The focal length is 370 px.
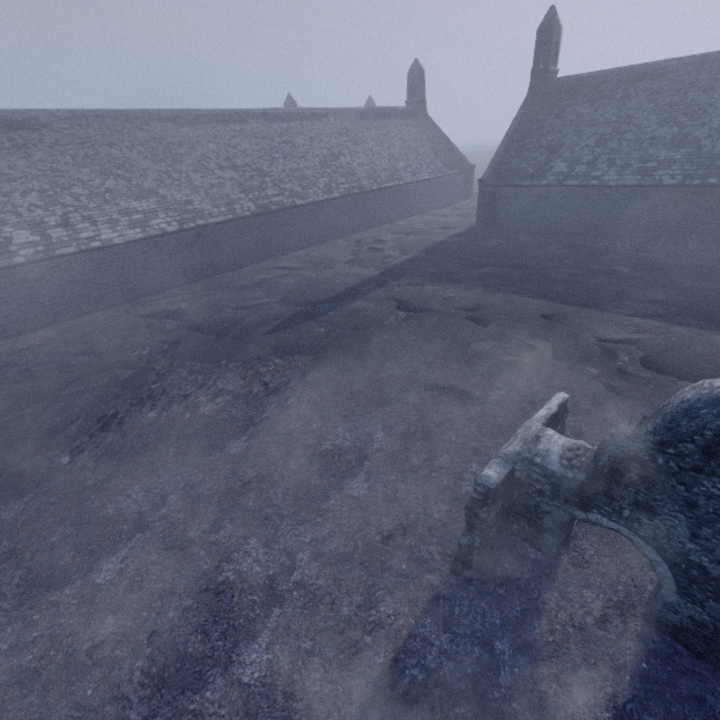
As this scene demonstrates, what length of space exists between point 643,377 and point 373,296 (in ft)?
35.0

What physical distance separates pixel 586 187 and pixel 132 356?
26800mm

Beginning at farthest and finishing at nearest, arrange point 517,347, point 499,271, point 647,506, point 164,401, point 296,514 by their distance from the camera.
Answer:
point 499,271 → point 517,347 → point 164,401 → point 296,514 → point 647,506

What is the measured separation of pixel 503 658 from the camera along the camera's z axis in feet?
16.4

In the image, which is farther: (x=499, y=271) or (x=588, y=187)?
(x=588, y=187)

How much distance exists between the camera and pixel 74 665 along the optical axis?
535 cm

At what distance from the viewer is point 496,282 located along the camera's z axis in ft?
57.6

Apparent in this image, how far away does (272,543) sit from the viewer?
6.76m

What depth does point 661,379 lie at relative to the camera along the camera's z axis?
10.0 metres

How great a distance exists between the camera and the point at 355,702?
15.5 feet

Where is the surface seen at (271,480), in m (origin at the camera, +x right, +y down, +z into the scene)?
(-1.95, 2.63, 8.08)

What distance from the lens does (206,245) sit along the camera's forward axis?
2206cm

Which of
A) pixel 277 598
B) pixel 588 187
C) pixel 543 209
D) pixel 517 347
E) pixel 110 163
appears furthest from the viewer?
pixel 543 209

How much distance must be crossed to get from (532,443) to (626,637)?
2.82 meters

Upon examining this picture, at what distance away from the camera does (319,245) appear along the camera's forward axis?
27.2m

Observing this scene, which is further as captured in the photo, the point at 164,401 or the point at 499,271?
the point at 499,271

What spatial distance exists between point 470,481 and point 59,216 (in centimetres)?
2182

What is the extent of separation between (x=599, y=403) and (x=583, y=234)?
757 inches

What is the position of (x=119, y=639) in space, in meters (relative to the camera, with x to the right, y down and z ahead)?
(-3.64, 4.24, 5.59)

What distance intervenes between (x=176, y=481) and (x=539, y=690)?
24.6 feet

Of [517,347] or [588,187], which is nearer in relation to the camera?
[517,347]

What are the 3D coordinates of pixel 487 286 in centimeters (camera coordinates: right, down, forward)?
(593, -345, 1725)

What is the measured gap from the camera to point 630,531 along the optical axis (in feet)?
15.9
